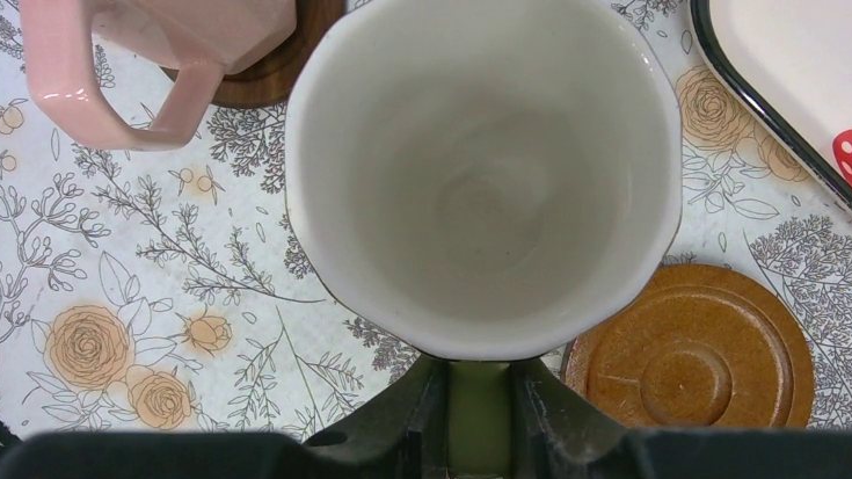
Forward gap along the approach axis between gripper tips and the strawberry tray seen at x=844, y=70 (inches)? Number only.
5.1

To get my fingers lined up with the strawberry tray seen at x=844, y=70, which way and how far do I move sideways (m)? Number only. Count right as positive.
0.159

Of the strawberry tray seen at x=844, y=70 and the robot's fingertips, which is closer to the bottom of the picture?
the robot's fingertips

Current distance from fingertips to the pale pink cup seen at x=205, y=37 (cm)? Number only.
13.4

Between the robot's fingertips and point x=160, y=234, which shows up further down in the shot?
the robot's fingertips

